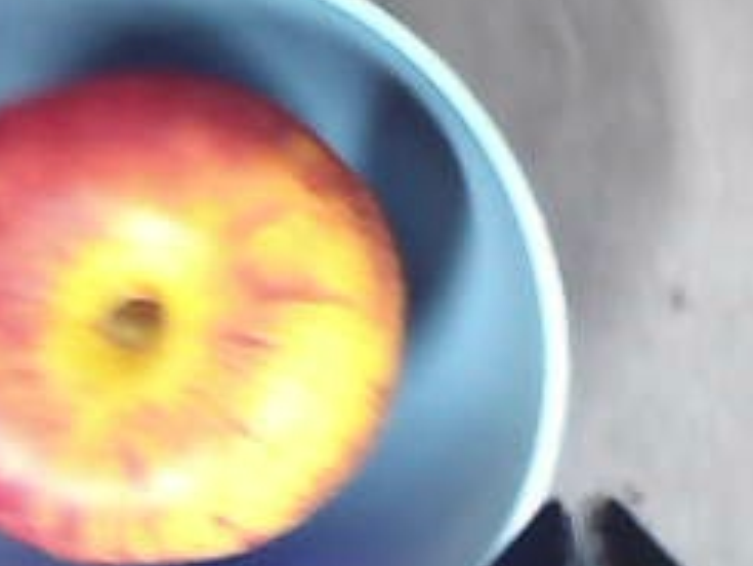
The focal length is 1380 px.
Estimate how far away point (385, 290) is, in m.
0.205
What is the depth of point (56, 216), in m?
0.189
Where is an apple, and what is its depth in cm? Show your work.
Pixel: (136, 287)
Edge pixels: (125, 75), (150, 561)
Span in pixels = sqrt((150 - 125)^2 + (561 - 75)^2) = 487 px
Real span: about 6.9 cm
Depth = focal length * real span / span in pixels = 1380 * 6.9 / 487 = 19.6 cm
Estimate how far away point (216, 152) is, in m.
0.193
